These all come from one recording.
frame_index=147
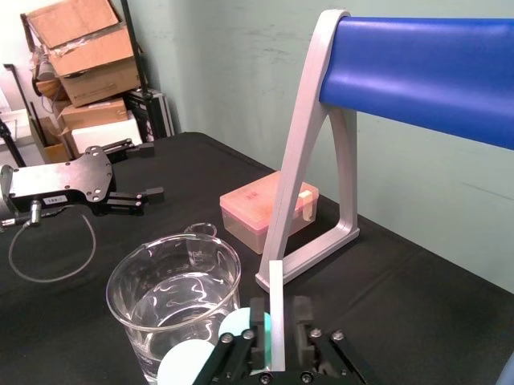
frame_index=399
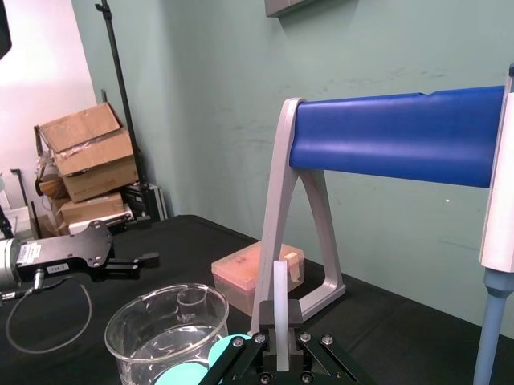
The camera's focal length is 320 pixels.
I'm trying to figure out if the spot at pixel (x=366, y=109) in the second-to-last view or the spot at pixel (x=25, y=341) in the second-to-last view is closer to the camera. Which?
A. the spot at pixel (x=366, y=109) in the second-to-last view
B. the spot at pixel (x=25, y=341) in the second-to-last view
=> A
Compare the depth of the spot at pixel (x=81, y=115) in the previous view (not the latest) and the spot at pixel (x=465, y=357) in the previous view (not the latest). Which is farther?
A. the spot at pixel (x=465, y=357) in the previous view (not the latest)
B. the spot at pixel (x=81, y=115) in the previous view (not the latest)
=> B
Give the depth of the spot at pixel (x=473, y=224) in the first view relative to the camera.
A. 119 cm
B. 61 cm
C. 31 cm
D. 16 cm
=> B
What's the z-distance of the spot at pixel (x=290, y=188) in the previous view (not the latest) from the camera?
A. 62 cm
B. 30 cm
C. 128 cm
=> B
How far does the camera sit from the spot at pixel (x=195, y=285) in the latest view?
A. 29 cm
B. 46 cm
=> A
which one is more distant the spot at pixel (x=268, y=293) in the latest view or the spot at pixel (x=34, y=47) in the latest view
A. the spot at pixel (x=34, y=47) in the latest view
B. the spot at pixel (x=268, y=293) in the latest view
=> A
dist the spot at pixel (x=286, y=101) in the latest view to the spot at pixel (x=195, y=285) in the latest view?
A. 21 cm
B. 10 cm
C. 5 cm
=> A
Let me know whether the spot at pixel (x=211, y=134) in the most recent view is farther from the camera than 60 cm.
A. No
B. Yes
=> B
